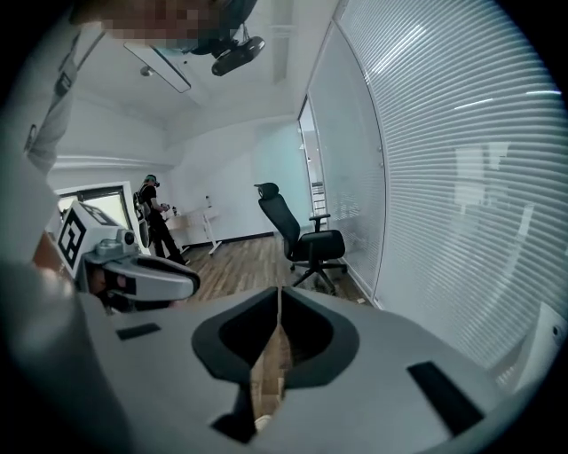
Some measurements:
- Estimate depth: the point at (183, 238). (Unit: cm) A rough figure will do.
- 284 cm
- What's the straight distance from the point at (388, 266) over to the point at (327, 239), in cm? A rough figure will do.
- 51 cm
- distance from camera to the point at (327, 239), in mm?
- 1098 mm
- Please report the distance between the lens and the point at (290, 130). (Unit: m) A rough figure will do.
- 2.37 m
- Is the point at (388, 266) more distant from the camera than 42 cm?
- yes
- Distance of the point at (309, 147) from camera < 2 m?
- no
